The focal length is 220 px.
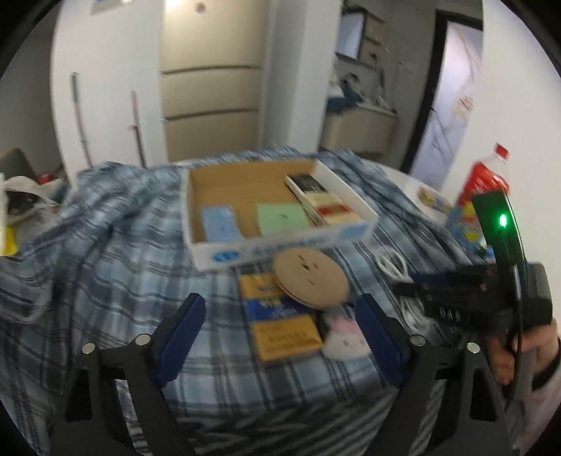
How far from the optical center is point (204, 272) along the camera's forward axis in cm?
22.0

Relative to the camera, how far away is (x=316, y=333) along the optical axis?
0.167 meters

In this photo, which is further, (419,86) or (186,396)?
(419,86)

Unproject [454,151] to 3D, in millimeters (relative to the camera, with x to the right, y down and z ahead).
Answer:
(1486, -725, 1284)

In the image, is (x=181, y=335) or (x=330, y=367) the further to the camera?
(x=330, y=367)

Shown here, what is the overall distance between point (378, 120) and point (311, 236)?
1.704m

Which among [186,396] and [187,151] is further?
[187,151]

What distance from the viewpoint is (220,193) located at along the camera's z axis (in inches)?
13.14

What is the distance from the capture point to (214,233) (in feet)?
0.750

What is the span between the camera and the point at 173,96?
78.2 cm

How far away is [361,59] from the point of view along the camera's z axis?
4.593ft

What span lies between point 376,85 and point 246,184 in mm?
2202

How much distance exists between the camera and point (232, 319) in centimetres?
18.5

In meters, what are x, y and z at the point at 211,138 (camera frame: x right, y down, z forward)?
(-0.367, -0.527, 1.026)

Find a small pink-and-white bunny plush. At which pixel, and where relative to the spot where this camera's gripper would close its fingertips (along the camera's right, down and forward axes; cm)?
(345, 335), offset (5.4, 4.7, 2.8)

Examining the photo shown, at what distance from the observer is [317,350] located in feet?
0.560

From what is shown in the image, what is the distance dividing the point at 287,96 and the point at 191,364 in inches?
57.94

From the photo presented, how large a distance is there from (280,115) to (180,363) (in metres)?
1.568

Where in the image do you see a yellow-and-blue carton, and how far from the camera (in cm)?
(281, 316), 17.6 cm
